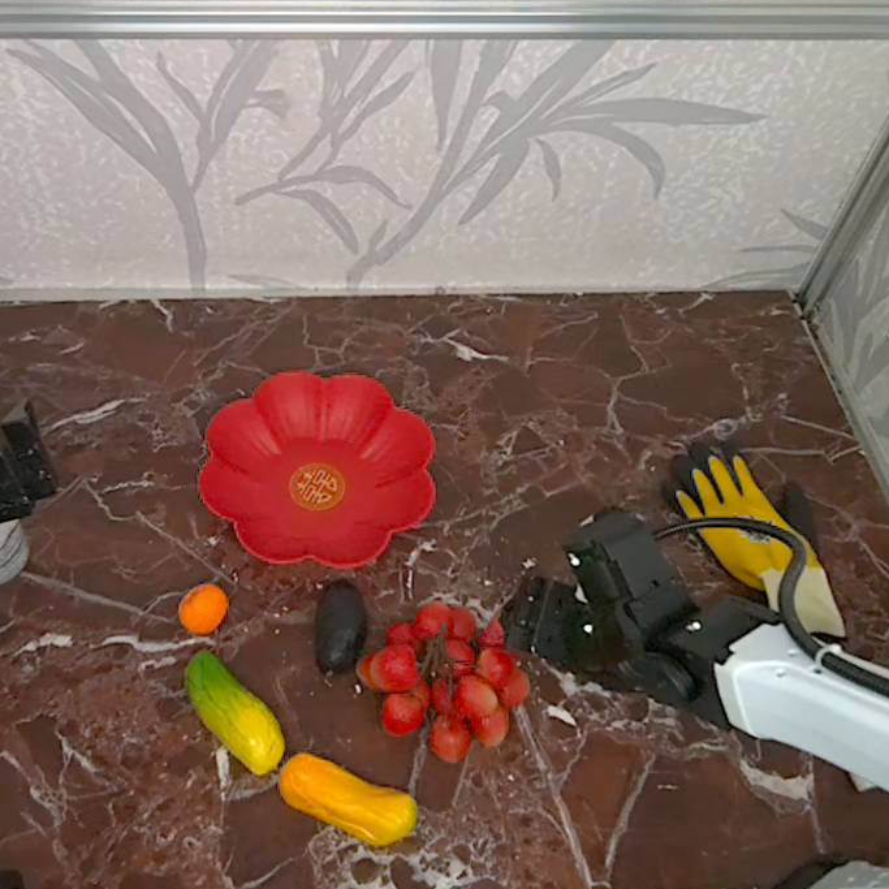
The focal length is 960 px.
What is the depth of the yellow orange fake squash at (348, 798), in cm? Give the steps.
Endpoints: (279, 771), (417, 826)
True span ≈ 12.4 cm
Span in pixels = √((417 − 279)² + (826 − 771)²) = 149 px
Depth = focal length × true span ÷ span in pixels = 960 × 12.4 ÷ 149 = 79.9 cm
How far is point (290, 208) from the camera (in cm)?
117.6
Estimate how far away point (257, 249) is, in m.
1.23
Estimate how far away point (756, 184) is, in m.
1.16
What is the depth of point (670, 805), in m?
0.85
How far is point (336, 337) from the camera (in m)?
1.20
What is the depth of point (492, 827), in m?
0.83
